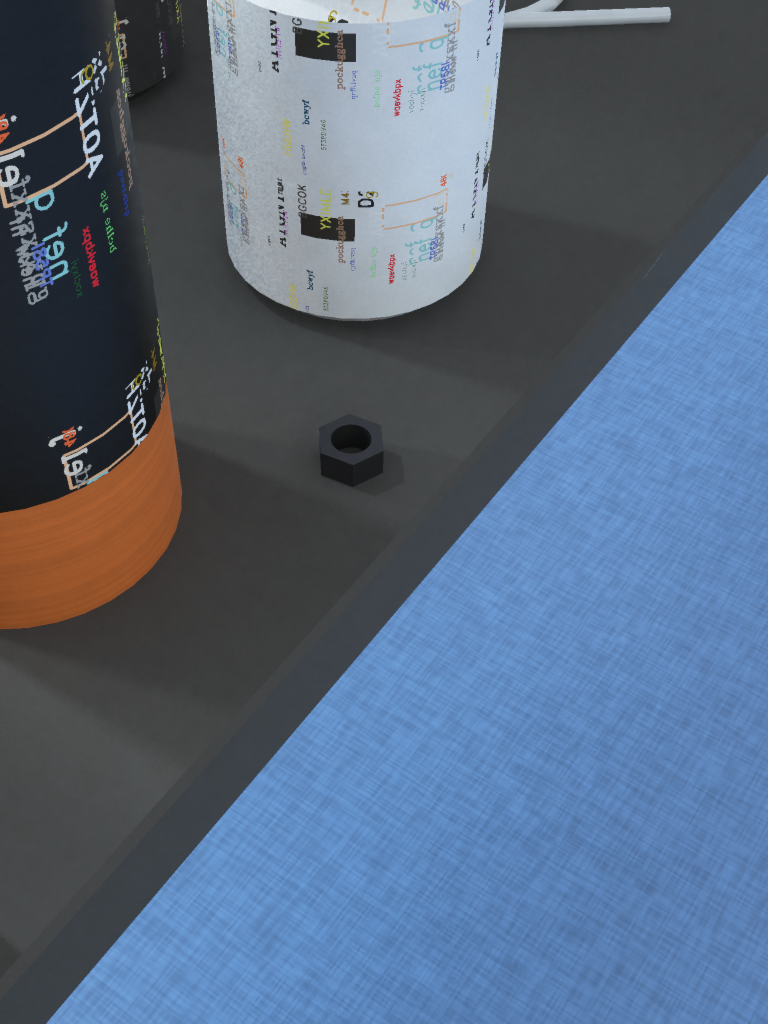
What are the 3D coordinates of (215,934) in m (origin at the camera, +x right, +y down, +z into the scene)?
(-0.123, 0.308, 0.949)

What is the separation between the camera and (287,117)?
0.325 metres

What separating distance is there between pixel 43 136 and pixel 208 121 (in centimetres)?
23.6

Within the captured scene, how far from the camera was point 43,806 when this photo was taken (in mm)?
272

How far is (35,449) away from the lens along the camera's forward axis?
26.3 centimetres

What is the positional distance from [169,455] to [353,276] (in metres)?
0.083

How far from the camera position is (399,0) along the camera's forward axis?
11.95 inches

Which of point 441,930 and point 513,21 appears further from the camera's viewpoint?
point 441,930

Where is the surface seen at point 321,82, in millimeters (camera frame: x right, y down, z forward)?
(-15, -104, 315)

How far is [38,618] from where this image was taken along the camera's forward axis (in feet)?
0.988

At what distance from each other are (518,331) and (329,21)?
0.357 ft

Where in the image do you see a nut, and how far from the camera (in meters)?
(351, 437), 0.341 meters

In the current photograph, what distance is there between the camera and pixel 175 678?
29.4 centimetres

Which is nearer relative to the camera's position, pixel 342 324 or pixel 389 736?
pixel 342 324

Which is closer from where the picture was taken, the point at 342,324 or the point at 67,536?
the point at 67,536

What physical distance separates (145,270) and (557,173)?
0.661 ft

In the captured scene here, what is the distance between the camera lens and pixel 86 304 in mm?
249

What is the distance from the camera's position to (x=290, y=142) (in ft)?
1.083
